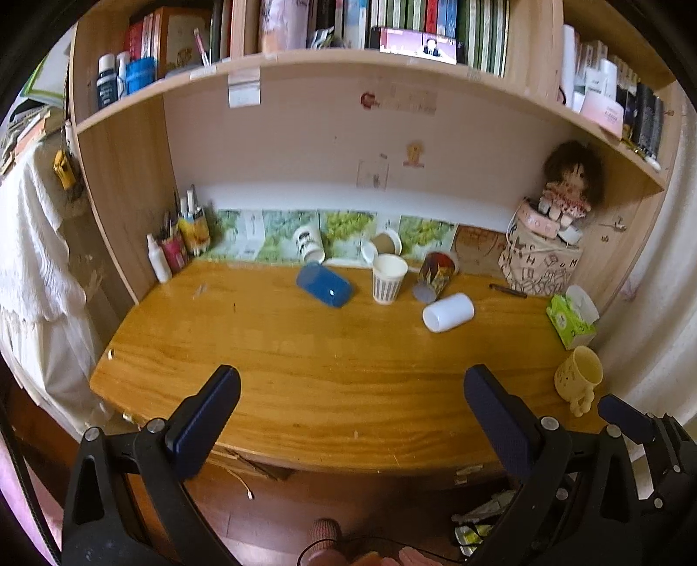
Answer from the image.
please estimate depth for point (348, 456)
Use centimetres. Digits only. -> 32.3
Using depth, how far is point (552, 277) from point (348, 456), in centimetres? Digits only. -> 63.4
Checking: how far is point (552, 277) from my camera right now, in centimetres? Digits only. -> 54.9
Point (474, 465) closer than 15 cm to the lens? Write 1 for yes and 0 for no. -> 0
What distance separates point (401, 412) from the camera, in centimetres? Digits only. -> 37.6
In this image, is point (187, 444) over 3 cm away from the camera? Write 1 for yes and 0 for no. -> 1
